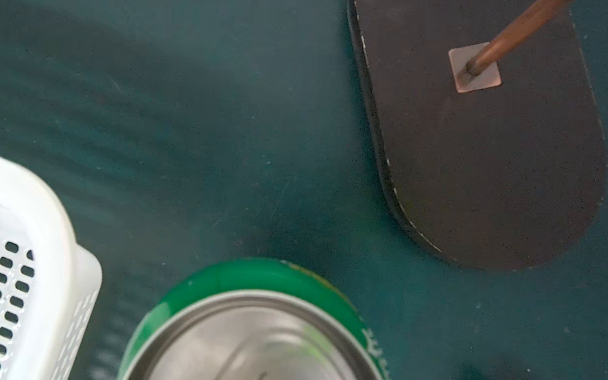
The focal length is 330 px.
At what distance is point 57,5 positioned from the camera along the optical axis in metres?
0.221

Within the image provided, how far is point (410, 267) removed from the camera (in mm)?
221

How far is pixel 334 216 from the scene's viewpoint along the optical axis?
0.221 m

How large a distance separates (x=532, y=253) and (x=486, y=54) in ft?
0.353

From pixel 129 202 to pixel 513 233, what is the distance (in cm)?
23.3

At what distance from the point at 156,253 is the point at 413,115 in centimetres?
17.8

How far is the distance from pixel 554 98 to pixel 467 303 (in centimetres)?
12.6

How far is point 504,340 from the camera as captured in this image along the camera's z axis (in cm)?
22.0

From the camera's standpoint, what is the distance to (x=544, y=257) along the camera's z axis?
21.6 cm

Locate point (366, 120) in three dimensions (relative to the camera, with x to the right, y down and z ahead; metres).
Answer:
(0.038, -0.042, 0.235)

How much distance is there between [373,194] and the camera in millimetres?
227

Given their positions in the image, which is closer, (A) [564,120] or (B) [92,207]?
(B) [92,207]

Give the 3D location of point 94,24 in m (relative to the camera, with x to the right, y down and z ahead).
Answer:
(-0.148, -0.110, 0.222)

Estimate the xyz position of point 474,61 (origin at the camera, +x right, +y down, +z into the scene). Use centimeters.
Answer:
(9.6, -6.9, 22.3)

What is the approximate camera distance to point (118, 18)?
225 mm

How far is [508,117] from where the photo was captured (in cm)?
23.0

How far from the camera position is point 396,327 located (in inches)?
8.41

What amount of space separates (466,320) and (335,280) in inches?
3.18

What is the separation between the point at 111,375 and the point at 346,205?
0.589 ft

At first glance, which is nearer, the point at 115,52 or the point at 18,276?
the point at 18,276
